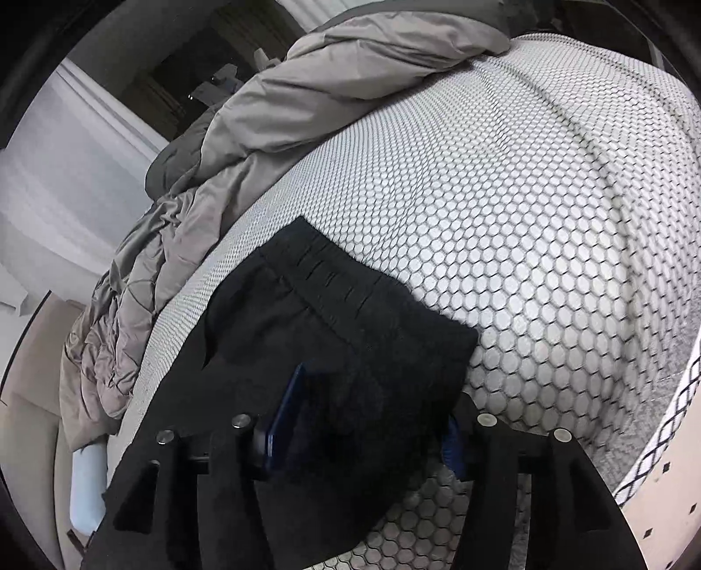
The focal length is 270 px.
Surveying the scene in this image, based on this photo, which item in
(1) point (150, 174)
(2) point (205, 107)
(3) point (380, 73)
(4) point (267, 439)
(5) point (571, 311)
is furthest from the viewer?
(2) point (205, 107)

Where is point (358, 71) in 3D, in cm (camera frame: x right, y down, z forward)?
(-0.4, -34.3, 29.7)

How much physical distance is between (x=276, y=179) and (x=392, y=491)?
49.3 centimetres

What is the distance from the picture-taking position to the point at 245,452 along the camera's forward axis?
2.65 inches

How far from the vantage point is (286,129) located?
0.379m

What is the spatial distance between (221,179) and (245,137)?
0.097 metres

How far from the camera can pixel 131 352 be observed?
52.4 cm

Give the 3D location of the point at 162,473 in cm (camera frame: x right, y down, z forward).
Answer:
(-5.6, 4.8, 4.9)

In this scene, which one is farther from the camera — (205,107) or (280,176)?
(205,107)

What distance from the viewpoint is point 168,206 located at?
19.17 inches

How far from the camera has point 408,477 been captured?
10.7 cm

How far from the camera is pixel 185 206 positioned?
1.552 ft

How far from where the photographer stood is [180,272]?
1.638ft

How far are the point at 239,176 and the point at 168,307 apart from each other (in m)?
0.346

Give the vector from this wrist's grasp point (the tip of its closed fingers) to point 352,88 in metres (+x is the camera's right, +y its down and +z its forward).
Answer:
(-0.014, -0.364, 0.195)

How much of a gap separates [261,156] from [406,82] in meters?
0.285

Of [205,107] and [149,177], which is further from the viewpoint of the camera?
[205,107]

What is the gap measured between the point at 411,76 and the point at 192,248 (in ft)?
1.690

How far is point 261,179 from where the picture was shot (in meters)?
0.441

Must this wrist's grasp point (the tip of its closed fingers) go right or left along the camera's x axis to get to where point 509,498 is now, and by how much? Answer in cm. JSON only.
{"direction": "right", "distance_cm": 3.4}

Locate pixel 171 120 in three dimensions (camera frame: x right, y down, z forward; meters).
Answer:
(-2.031, -1.935, 1.870)

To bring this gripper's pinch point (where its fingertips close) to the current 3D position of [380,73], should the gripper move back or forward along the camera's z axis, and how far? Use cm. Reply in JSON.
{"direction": "forward", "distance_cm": 16.7}

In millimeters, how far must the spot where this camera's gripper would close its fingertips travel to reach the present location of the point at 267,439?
66

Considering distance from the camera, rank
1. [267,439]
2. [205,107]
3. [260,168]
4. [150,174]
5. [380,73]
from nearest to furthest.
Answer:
[267,439] < [380,73] < [260,168] < [150,174] < [205,107]

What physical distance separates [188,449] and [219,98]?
3.325 meters

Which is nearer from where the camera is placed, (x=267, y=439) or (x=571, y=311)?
(x=267, y=439)

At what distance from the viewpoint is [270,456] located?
67mm
